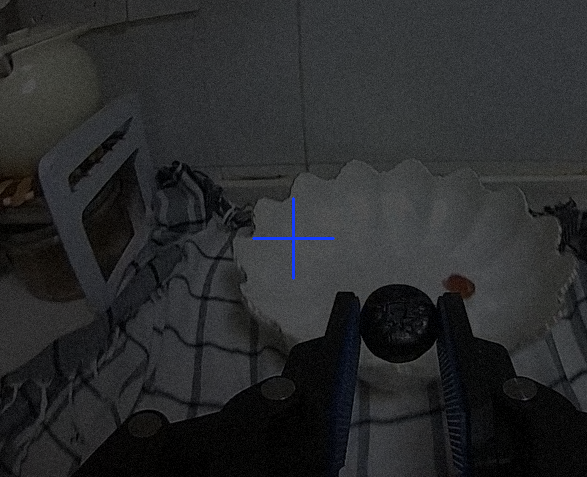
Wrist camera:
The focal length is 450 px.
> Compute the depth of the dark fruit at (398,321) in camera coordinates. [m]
0.115 meters
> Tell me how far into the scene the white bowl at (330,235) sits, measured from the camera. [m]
0.444 meters
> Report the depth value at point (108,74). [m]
0.468 meters
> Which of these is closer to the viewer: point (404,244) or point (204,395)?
Point (204,395)
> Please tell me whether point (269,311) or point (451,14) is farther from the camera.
Point (451,14)
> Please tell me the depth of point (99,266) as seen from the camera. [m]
0.416 meters
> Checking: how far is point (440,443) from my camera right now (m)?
0.269 meters
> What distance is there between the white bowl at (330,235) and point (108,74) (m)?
0.319 meters
